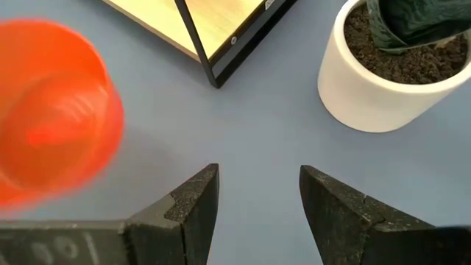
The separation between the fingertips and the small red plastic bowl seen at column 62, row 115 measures 5.5 inches.
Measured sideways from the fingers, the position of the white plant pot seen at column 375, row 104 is 3.5 inches to the right.
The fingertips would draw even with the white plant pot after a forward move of 3.0 inches.
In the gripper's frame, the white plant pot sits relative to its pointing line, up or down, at 0.6 inches up.
